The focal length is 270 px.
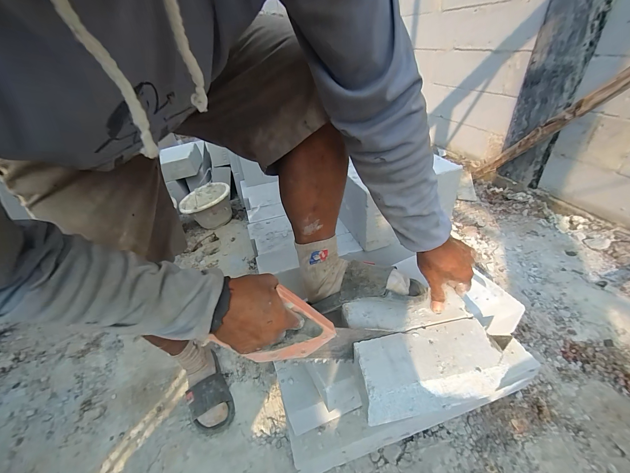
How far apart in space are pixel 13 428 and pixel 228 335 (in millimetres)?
932

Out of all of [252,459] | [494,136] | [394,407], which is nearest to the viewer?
[394,407]

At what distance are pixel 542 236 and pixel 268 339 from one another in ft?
4.64

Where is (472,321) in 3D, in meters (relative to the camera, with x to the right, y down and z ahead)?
(0.245, 0.132, 0.426)

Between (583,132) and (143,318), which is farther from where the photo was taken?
(583,132)

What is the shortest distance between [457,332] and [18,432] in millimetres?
1125

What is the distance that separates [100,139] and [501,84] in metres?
1.91

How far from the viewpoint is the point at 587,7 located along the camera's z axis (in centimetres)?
109.6

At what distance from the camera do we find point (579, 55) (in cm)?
115.6

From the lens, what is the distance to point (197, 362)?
28.92 inches

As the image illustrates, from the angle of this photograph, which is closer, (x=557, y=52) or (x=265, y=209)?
(x=265, y=209)

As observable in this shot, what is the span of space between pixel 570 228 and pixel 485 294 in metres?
1.10

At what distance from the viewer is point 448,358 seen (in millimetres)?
384

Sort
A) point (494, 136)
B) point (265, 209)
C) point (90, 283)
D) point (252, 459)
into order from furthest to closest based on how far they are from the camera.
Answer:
point (494, 136) → point (265, 209) → point (252, 459) → point (90, 283)

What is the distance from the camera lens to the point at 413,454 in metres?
0.63

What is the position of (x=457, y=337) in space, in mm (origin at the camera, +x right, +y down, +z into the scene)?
(211, 150, 406)

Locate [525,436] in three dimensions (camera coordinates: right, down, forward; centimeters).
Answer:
(50.4, 48.0, 65.7)

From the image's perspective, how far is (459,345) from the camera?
398 millimetres

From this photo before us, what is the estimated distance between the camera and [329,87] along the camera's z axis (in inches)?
11.49

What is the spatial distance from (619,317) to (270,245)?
3.650 ft

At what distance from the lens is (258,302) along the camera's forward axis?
0.31m

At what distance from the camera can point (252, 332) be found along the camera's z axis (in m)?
0.31

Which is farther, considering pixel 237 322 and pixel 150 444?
pixel 150 444
